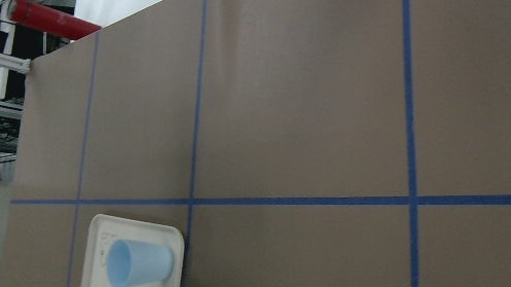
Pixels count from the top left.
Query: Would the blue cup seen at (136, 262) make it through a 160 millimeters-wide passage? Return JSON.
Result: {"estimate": true}
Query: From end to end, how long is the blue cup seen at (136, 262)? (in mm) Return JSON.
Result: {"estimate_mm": 103}
